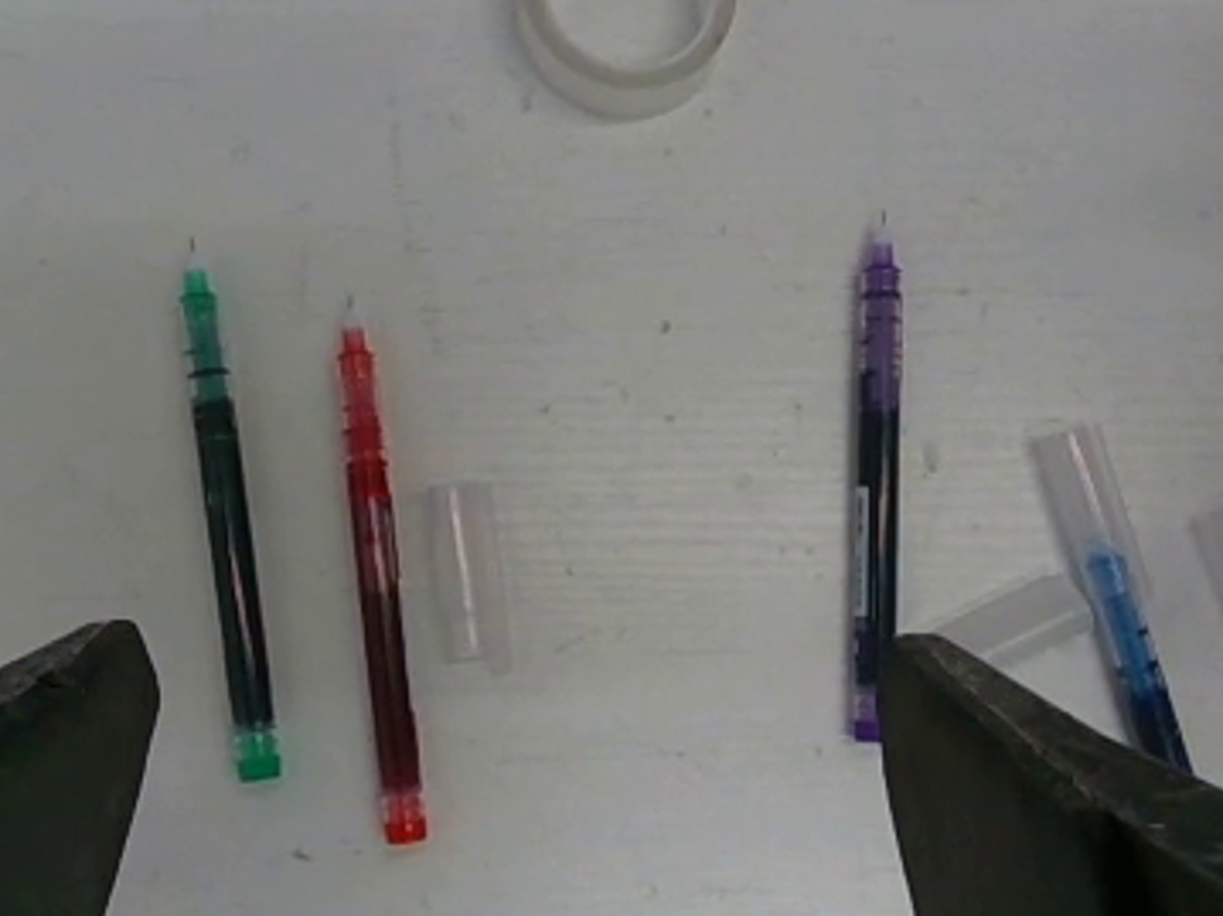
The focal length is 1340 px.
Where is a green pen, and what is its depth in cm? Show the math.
Location: (199, 308)
Edge pixels: (193, 243), (261, 780)
Size in pixels = √((261 − 193)² + (780 − 243)²) = 541 px
Actual size ≈ 12.4 cm
Distance from the camera = focal length × actual size ÷ size in pixels = 1340 × 12.4 ÷ 541 = 30.7 cm
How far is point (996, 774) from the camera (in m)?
0.110
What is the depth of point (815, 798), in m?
0.304
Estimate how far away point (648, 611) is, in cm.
30.6
